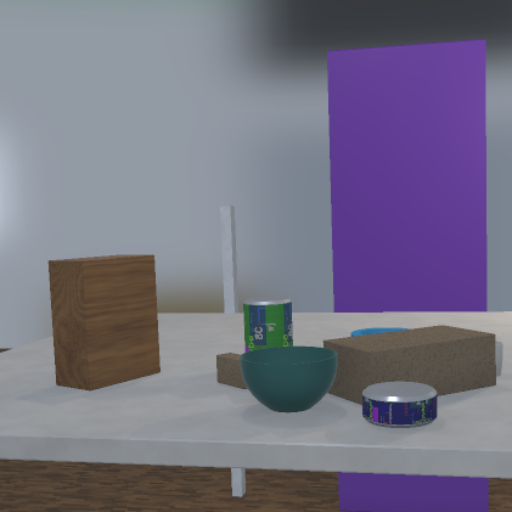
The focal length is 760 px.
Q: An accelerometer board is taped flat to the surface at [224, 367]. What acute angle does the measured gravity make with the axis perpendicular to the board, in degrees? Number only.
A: 90
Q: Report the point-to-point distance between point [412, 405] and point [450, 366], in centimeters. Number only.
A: 16.8
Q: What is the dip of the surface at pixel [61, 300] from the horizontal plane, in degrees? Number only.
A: 90
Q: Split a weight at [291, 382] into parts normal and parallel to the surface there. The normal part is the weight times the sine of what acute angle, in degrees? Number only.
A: 12
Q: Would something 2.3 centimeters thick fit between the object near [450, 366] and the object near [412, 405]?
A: no
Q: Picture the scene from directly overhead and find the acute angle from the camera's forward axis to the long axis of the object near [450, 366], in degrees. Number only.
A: 64
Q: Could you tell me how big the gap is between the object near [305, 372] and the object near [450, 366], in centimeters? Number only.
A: 1.5
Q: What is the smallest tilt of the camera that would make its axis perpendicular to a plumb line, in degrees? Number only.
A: 3
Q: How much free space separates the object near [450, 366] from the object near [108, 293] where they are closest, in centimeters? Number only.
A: 29.7
